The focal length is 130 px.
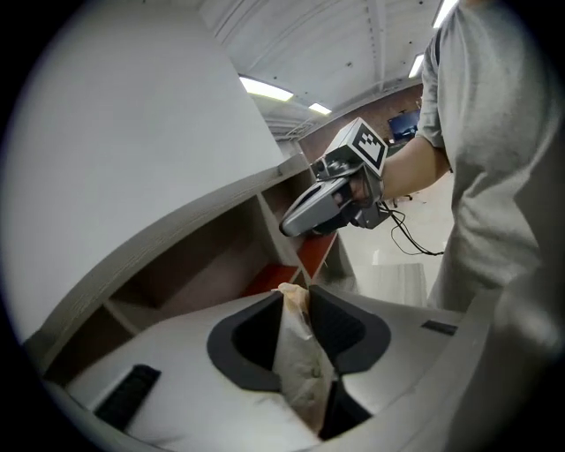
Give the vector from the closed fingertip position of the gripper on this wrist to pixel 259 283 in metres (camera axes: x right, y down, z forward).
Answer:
(-0.087, 0.111, 0.223)

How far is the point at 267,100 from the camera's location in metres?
2.132

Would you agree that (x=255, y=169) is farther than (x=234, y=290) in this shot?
Yes

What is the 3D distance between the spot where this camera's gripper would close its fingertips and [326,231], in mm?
126

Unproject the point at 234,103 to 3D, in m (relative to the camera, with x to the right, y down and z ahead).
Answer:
(-0.215, -0.471, 0.401)

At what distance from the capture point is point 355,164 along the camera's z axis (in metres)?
0.162

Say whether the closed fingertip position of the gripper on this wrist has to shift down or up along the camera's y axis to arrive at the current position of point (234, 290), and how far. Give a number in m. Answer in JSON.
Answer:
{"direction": "down", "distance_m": 0.131}

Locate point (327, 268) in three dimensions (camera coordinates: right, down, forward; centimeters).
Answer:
(20.4, 24.2, 65.7)

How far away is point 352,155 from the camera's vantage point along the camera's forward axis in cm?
15.7

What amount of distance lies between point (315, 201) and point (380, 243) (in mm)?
1825

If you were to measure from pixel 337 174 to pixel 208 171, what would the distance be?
334 mm

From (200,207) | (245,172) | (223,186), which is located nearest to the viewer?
(200,207)

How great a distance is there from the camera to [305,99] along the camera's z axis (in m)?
2.642

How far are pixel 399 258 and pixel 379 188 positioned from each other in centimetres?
159.2

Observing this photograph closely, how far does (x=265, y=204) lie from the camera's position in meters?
0.275

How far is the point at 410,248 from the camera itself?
4.005 feet

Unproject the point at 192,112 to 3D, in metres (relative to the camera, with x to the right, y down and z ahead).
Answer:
(-0.295, -0.337, 0.283)

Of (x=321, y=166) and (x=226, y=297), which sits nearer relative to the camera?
(x=321, y=166)

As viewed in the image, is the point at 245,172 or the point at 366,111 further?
the point at 366,111

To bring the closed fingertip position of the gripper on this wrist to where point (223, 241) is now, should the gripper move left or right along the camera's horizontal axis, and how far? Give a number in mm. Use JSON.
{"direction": "left", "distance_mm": 176}

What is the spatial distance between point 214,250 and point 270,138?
19.98 inches

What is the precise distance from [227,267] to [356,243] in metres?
1.836

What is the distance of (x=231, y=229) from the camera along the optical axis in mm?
342

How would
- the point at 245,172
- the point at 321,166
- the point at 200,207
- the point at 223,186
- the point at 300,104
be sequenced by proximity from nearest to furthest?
the point at 321,166 < the point at 200,207 < the point at 223,186 < the point at 245,172 < the point at 300,104

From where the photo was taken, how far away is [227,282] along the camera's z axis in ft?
1.024

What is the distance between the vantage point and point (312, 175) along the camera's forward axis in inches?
17.54

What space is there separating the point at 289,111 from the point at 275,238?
3.963 m
